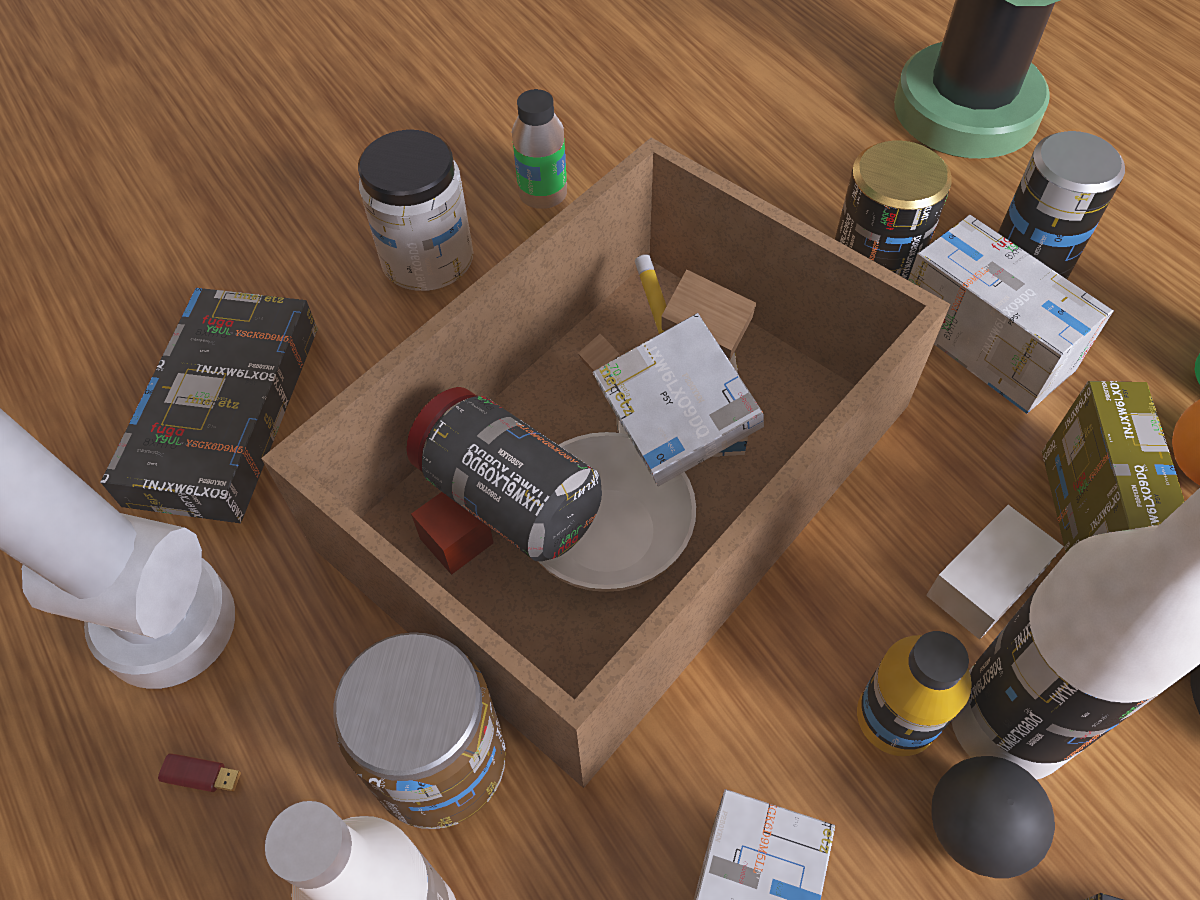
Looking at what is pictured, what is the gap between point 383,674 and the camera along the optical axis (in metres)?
0.550

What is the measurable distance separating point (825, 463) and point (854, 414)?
0.124ft

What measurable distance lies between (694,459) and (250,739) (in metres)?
0.340

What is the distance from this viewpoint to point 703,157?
0.935 m

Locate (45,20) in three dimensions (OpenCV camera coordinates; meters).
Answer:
(-0.585, -0.453, 1.064)

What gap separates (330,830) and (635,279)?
55.8 centimetres

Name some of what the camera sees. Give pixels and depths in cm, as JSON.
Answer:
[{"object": "ball", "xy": [993, 817], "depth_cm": 55.5}, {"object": "can", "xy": [894, 203], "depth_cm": 74.8}]

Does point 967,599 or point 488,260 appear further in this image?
point 488,260

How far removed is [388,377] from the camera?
66.0cm

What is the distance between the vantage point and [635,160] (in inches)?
29.92

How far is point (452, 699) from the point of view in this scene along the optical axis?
21.32 inches

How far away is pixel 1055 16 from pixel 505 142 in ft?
1.923

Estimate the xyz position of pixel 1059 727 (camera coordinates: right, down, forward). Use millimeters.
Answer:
(248, 150, 544)

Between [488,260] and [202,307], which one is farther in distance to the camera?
[488,260]

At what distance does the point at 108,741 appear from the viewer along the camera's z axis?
651 millimetres

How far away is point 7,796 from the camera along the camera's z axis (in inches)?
24.92

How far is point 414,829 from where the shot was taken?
0.618 m

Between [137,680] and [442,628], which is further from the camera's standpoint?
[137,680]
